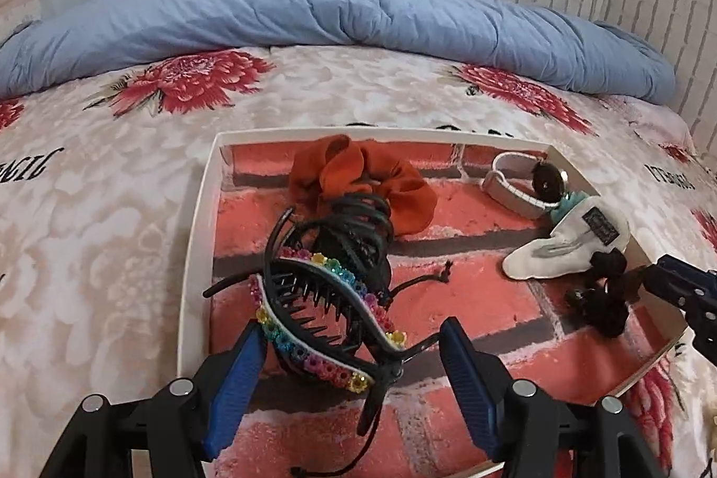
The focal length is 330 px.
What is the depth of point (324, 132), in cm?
24.0
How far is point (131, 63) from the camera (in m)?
0.442
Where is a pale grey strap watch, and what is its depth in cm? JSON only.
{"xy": [519, 165], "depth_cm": 26.4}
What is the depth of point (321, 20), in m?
0.491
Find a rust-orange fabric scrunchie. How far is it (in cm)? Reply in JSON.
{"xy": [338, 165], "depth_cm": 18.5}
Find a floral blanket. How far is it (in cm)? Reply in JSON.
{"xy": [81, 288], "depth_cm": 15.3}
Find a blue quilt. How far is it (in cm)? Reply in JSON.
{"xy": [131, 27], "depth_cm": 40.0}
